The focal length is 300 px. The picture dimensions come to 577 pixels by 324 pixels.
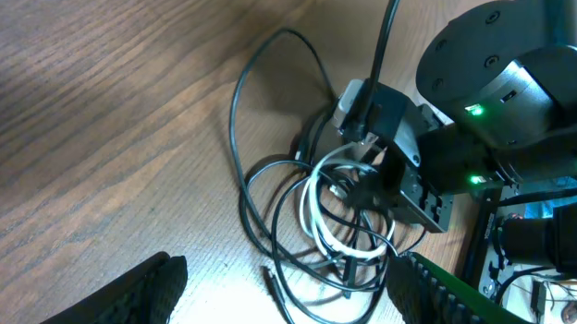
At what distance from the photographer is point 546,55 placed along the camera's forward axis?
0.126 metres

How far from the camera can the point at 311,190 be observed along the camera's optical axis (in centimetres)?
29.9

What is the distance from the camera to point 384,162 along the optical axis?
0.832ft

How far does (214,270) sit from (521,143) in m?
0.231

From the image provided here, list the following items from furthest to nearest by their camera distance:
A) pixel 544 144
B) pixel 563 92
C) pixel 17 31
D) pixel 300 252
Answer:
pixel 300 252 → pixel 17 31 → pixel 544 144 → pixel 563 92

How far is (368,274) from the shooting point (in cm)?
33.2

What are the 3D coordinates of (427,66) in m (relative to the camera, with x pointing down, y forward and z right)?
(-0.055, 0.171, 0.080)

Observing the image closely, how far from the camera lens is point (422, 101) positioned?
439 millimetres

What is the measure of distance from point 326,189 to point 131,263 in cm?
19.4

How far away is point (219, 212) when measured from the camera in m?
0.261

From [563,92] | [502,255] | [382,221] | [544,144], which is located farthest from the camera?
[502,255]

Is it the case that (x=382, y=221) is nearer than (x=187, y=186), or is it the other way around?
(x=187, y=186)

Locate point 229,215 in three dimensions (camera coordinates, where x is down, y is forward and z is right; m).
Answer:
(0.047, 0.265, -0.052)

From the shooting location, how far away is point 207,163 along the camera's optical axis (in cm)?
26.4

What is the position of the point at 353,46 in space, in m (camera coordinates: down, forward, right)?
(-0.149, 0.386, 0.084)

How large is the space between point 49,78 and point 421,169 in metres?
0.286

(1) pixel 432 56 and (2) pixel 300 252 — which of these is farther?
(2) pixel 300 252

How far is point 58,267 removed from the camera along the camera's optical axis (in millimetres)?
199

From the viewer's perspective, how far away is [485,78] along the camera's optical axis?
140 millimetres

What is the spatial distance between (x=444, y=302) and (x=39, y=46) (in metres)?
0.287

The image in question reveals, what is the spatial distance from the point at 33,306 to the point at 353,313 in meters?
0.271

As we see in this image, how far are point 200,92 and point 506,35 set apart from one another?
0.225 meters

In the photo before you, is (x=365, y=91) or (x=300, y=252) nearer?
(x=365, y=91)
